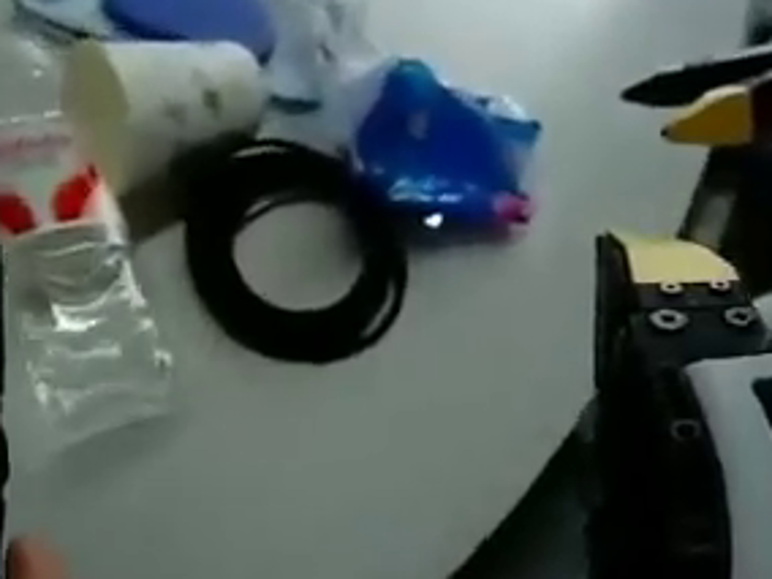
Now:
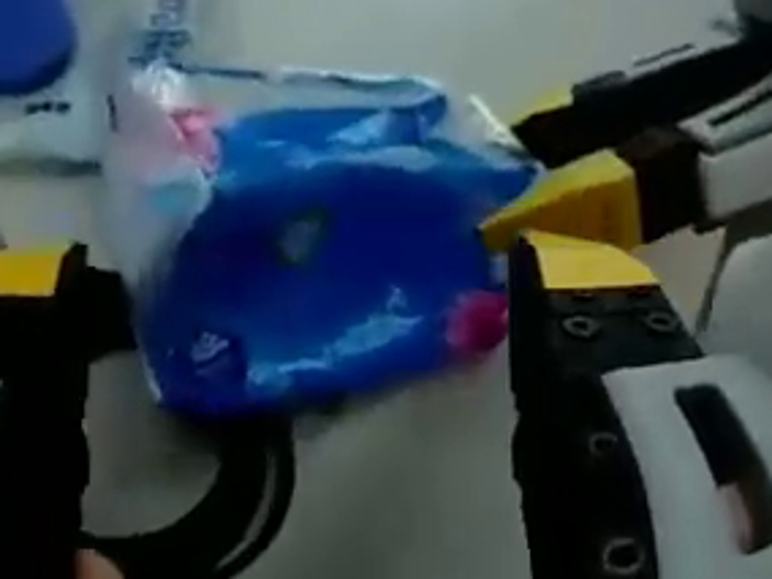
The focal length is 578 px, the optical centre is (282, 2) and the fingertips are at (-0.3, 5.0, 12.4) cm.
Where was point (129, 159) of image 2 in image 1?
[339, 82]
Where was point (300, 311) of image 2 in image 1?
[419, 167]
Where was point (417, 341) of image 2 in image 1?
[479, 201]
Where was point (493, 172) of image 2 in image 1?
[520, 124]
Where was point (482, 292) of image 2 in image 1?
[513, 196]
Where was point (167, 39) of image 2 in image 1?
[336, 45]
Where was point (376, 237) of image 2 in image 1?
[457, 143]
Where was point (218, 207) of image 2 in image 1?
[388, 94]
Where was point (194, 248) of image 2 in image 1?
[375, 114]
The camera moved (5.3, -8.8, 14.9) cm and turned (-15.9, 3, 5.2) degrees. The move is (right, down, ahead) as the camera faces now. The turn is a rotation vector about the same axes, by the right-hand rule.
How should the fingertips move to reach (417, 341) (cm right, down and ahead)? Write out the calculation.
Match in image 1: (479, 201)
Lens distortion: too large to triangulate
Depth: about 15.0 cm
Right of the camera: about 4.1 cm
Down from the camera: about 10.3 cm
From the fingertips = (right, down, depth) - fingertips = (4.1, 10.3, 15.0) - (-0.3, 5.0, 12.4) = (4.4, 5.3, 2.6) cm
Between the fingers? no
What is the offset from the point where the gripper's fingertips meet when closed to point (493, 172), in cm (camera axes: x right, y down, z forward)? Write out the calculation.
Match in image 1: (520, 124)
Lens distortion: large, but it mostly cancels out here
Corrected for the turn = (520, 124) rotated by (15.9, -3, -5.2) degrees = (485, -59)
Shift in y = -59 - 172 = -231 px
Pixels from centre = -59 - 2 = -61 px
Depth = (focal length * move down - pixels from centre * move ahead) / shift = (578 * (-8.8) - (-61) * 14.9) / (-231) = (-5086.4 - (-908.9)) / (-231) = -4177.5 / (-231) = 18.1 cm
Right of the camera: about 7.2 cm
Down from the camera: about 5.8 cm
From the fingertips = (right, down, depth) - fingertips = (7.2, 5.8, 18.1) - (-0.3, 5.0, 12.4) = (7.5, 0.8, 5.7) cm
Between the fingers? no
